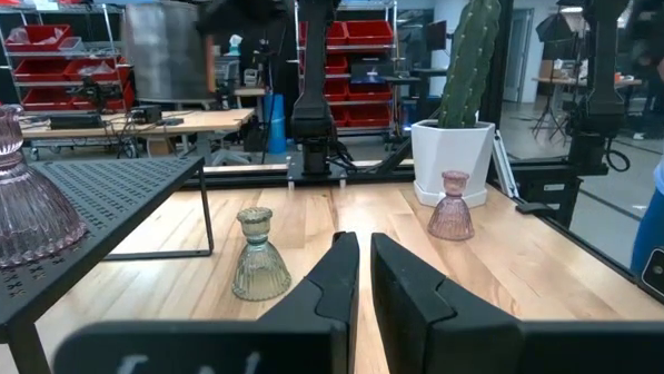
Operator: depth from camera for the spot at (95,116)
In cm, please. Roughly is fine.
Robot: about 214 centimeters
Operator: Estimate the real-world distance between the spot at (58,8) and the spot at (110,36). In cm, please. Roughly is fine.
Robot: about 53 centimeters
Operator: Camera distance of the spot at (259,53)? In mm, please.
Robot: about 4487 millimeters
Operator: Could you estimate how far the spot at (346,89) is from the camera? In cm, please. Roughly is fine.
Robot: about 481 centimeters
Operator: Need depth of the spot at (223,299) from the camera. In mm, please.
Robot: about 404 millimeters
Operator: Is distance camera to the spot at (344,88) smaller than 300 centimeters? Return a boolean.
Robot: false
